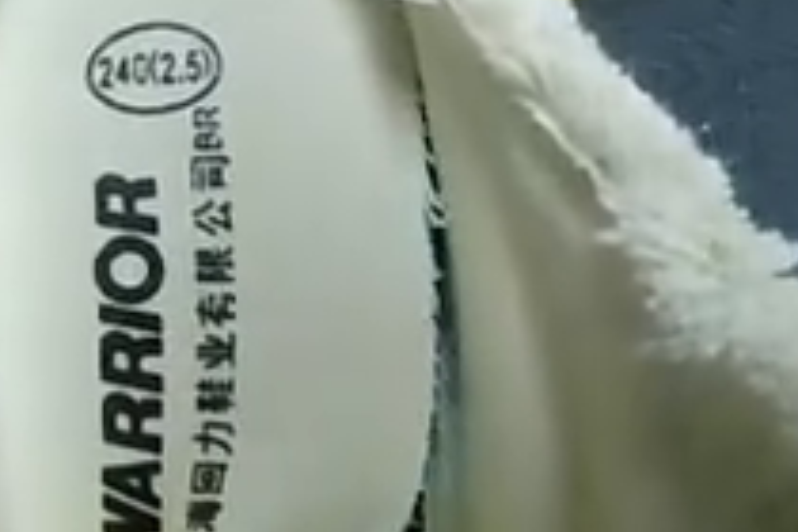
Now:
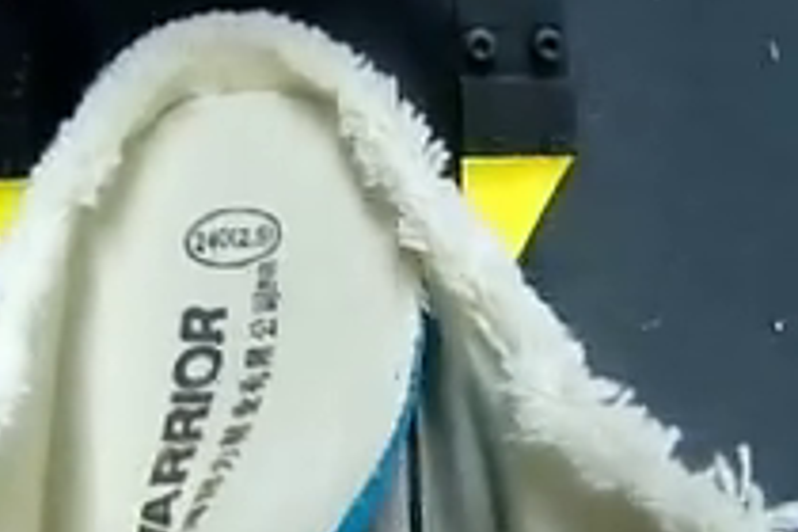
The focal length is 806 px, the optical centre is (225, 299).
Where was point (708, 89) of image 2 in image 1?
out of view
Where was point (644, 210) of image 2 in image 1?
out of view
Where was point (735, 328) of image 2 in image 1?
out of view
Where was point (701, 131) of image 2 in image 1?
out of view
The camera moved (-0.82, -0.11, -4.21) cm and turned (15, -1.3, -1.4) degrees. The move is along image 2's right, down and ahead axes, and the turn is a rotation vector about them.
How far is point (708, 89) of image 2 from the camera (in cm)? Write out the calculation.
Same point in image 1: out of view, so can't triangulate
Estimated depth ≈ 16.3 cm
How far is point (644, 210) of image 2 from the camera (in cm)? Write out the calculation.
Same point in image 1: out of view, so can't triangulate
Estimated depth ≈ 15.8 cm
